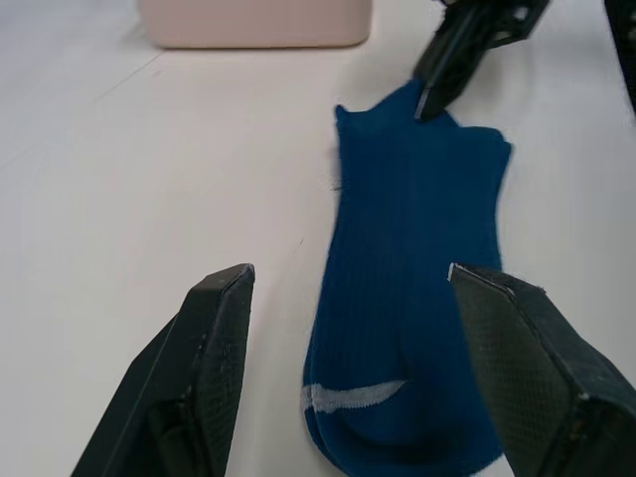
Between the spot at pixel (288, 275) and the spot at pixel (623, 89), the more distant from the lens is the spot at pixel (623, 89).
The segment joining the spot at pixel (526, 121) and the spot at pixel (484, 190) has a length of 9.3 centimeters.
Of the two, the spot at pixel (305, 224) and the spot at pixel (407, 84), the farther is the spot at pixel (407, 84).
